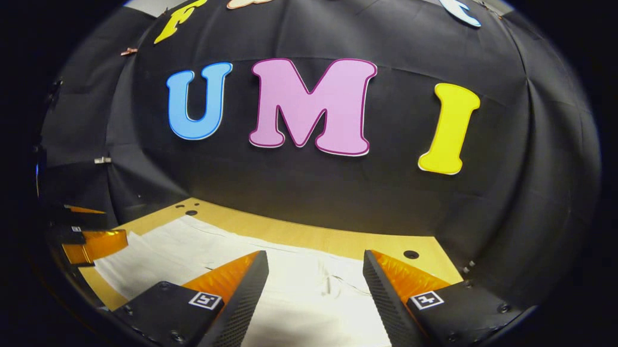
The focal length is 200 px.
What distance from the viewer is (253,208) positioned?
703 mm

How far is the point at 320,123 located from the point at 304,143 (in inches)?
3.13

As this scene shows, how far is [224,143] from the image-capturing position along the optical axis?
1.976 feet

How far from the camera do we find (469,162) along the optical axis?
0.452 metres

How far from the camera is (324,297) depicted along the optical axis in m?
0.333

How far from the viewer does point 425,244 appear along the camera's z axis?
534 millimetres

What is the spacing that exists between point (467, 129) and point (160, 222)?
1.110m

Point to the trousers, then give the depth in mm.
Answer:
(303, 303), 318 mm

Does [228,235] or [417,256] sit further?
[228,235]

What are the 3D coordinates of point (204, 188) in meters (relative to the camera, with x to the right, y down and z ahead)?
(-0.433, 0.071, 0.716)

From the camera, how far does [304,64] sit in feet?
1.481

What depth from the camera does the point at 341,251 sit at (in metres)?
0.533

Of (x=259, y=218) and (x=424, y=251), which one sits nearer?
(x=424, y=251)

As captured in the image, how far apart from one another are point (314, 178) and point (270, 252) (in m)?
0.285

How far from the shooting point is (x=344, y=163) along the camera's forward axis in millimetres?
544

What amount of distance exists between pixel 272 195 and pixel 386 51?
24.69 inches

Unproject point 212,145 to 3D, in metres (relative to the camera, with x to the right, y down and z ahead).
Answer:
(-0.343, -0.112, 0.617)

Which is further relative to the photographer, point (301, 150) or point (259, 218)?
point (259, 218)
